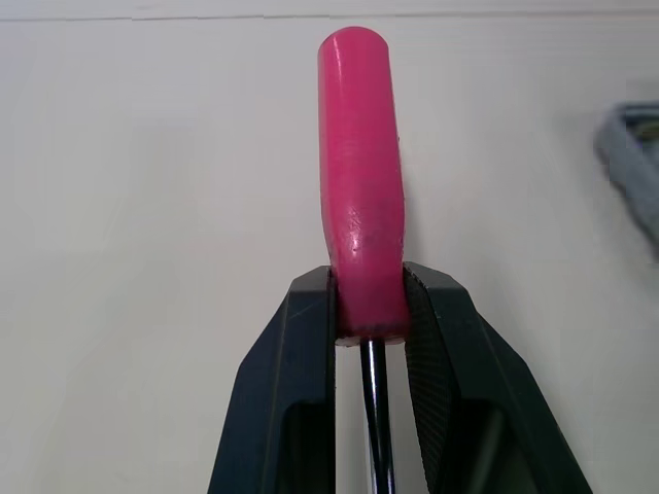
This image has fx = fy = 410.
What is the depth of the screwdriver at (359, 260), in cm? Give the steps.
True size ≈ 1.6 cm
Opposite edges: (331, 262), (402, 259)
Size in the image = √((402 − 331)² + (262 − 259)²) = 71 px
Depth = focal length × true size ÷ size in the image = 410 × 1.6 ÷ 71 = 9.2 cm
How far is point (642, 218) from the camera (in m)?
0.189
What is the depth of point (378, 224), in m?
0.092
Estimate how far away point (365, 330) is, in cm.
8.5
